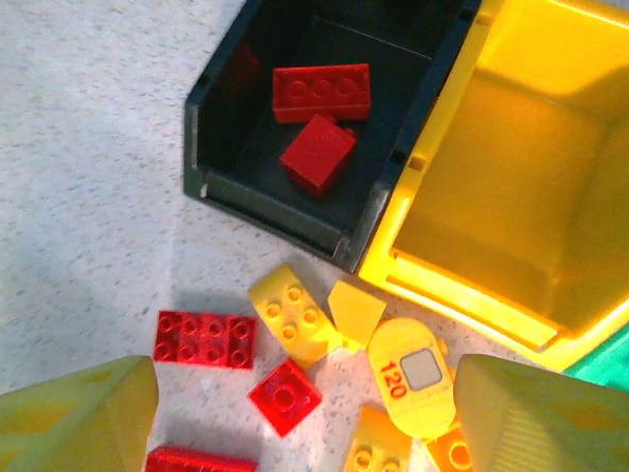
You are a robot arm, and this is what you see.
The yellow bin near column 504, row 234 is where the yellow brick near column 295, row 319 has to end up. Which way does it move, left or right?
right
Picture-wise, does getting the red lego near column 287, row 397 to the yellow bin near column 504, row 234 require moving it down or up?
up
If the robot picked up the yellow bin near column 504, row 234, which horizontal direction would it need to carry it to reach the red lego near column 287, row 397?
left
